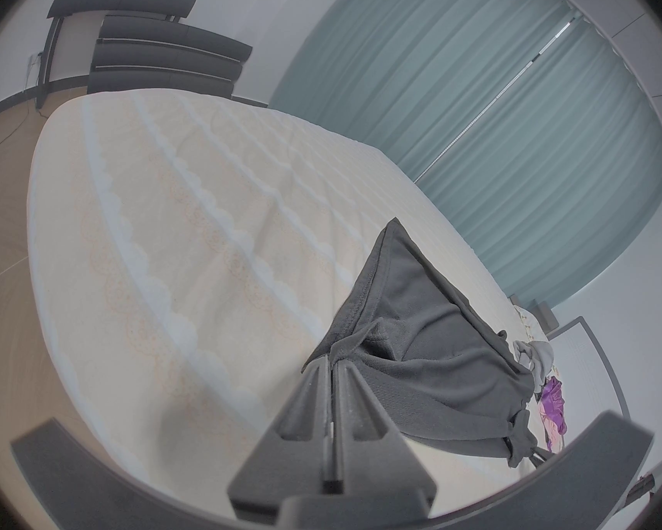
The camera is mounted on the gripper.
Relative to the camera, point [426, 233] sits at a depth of 0.529 meters.
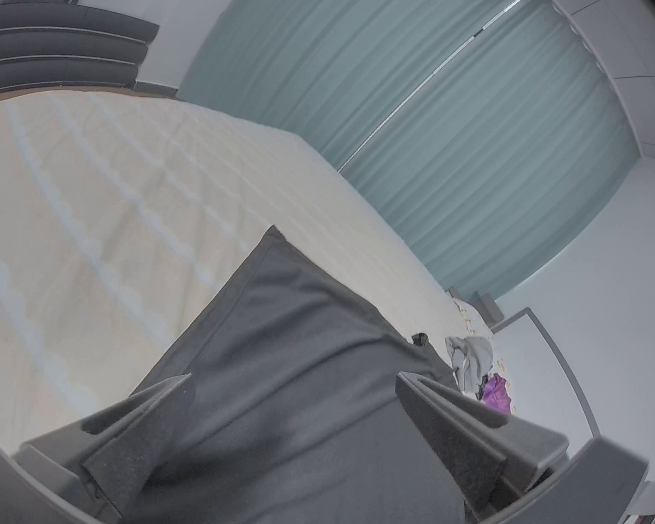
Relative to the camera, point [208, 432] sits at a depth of 0.107 meters.
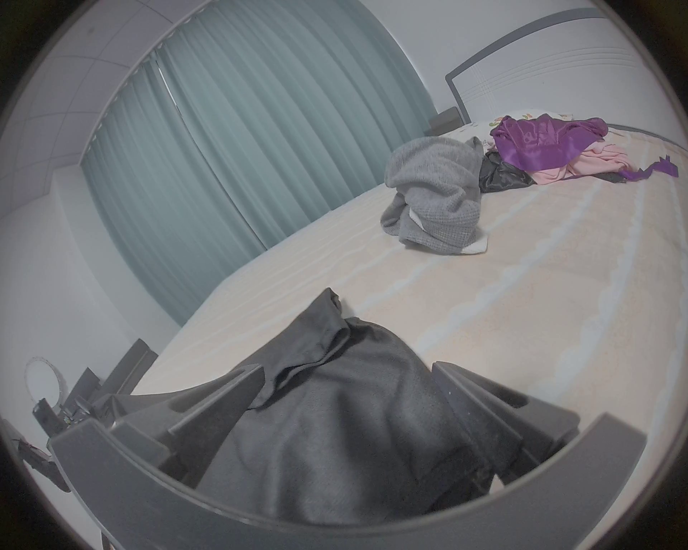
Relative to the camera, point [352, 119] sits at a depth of 1.040 meters.
